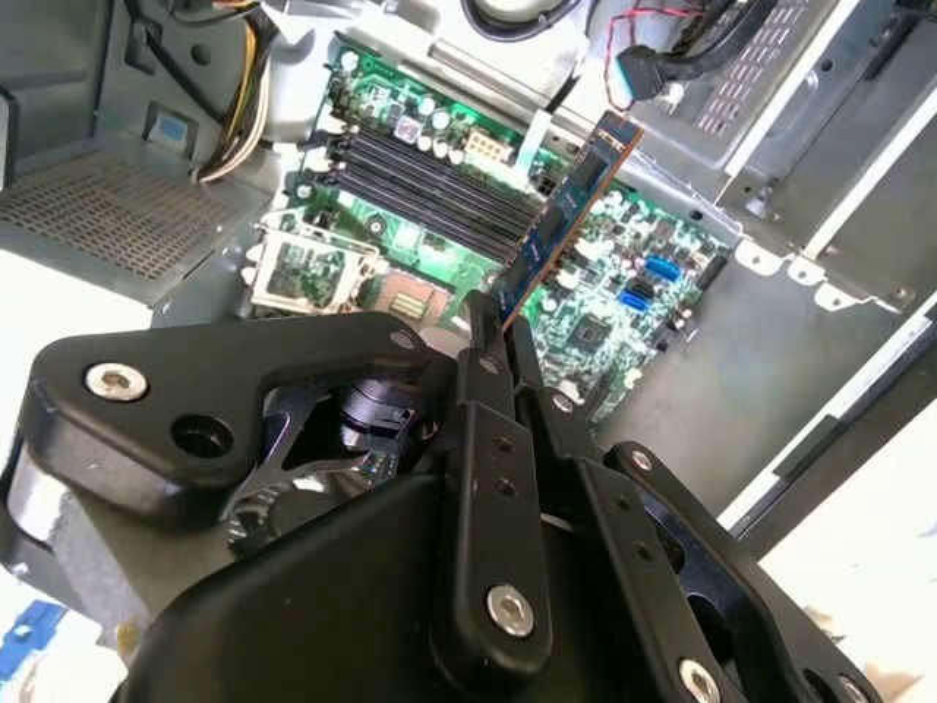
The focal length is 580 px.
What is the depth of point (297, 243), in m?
0.31
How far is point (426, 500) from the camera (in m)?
0.08
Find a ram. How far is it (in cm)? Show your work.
Pixel: (564, 220)
Opposite edges: (501, 307), (626, 120)
Size in the image = sqrt((626 - 501)**2 + (307 - 120)**2) = 225 px
True size ~ 5.8 cm
Depth = focal length * true size / size in the image = 580 * 5.8 / 225 = 15.0 cm
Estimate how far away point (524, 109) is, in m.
0.31
